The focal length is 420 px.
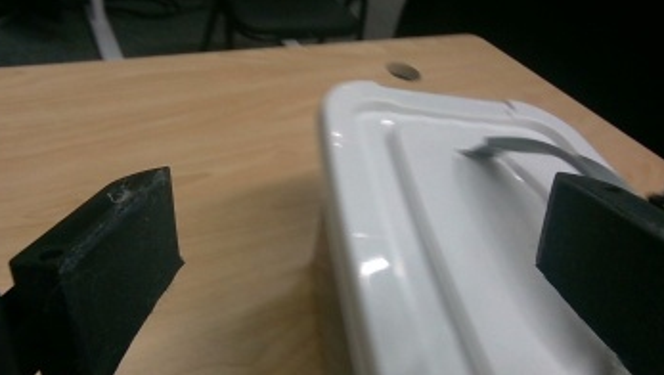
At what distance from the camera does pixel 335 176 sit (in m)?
0.182

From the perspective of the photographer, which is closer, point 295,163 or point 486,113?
point 486,113

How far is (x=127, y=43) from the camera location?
64.59 inches

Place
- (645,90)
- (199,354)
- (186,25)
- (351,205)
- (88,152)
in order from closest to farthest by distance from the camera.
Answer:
(351,205)
(199,354)
(88,152)
(645,90)
(186,25)

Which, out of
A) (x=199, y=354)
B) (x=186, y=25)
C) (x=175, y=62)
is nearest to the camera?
(x=199, y=354)

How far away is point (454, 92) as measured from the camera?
0.553 metres

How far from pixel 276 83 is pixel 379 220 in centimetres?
34.1

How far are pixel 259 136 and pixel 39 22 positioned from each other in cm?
177.7

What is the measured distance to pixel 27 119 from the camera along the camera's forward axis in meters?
0.345

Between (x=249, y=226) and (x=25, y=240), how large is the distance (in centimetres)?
14.8

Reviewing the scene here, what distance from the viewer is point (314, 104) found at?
46.0 cm

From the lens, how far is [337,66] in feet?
1.752

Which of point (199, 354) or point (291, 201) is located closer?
point (199, 354)

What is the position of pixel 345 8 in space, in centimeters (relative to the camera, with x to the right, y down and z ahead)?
(4.0, -54.1, 124.2)

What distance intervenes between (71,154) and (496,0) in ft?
3.970

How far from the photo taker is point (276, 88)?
0.466 metres

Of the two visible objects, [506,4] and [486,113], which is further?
[506,4]

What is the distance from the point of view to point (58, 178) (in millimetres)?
309

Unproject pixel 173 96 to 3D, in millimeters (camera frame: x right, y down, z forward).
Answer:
(-161, -92, 412)

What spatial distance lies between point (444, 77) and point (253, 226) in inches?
15.26

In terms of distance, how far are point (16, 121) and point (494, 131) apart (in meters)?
0.378

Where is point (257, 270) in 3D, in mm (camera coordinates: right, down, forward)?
(-53, 59, 294)

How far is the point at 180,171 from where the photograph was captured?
0.343 metres
